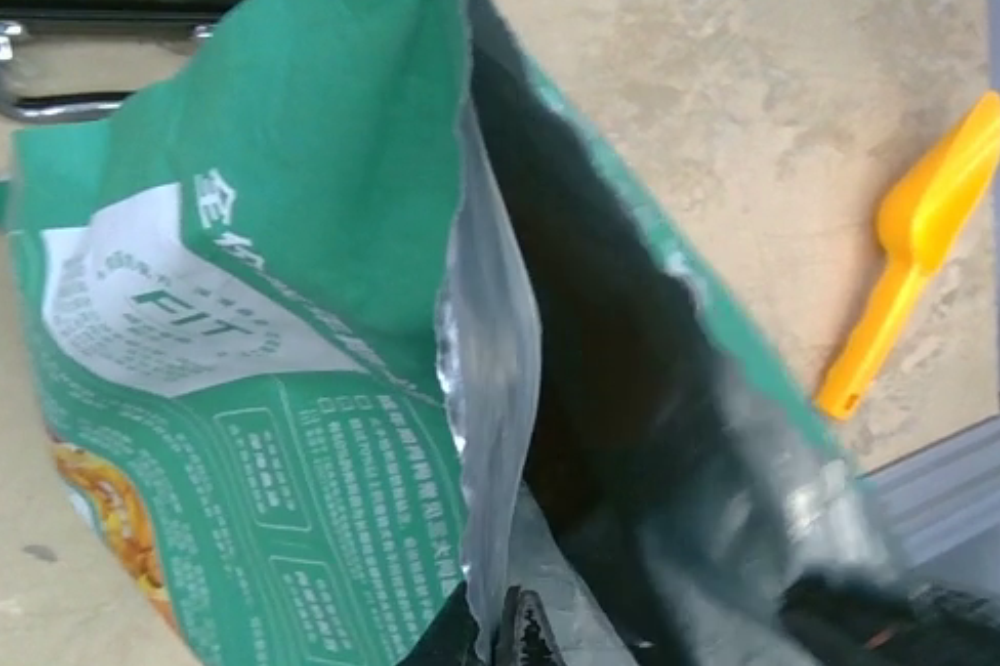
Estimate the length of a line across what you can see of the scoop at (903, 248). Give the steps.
Real size ≈ 4.6 cm
Opposite edges: (878, 234), (938, 269)
Size in the image = √((938 − 878)² + (269 − 234)²) = 69 px
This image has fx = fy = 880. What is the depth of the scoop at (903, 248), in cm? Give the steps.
Distance from the camera = focal length × real size / size in the image = 880 × 4.6 / 69 = 58.7 cm
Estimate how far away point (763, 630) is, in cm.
15.8
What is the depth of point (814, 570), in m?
0.148
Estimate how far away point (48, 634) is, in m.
0.414
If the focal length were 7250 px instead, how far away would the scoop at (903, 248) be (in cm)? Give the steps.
Distance from the camera = focal length × real size / size in the image = 7250 × 4.6 / 69 = 483.3 cm
